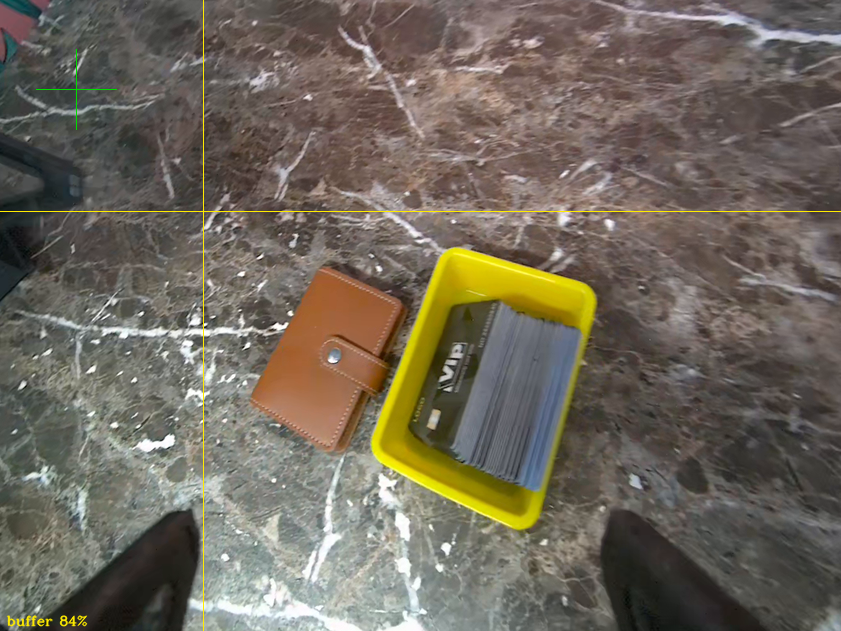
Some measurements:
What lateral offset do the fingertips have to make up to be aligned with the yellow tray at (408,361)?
right by 0.010 meters
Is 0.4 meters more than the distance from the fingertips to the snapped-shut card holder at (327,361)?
yes
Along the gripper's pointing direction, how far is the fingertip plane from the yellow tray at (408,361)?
0.148 meters
